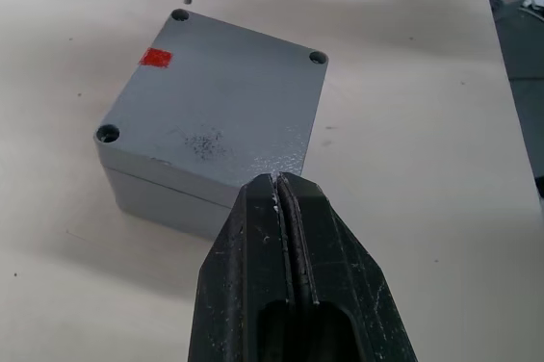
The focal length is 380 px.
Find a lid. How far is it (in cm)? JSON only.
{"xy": [210, 108], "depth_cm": 13.6}
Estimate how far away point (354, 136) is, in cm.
19.8
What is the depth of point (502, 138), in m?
0.216
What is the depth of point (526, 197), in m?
0.194
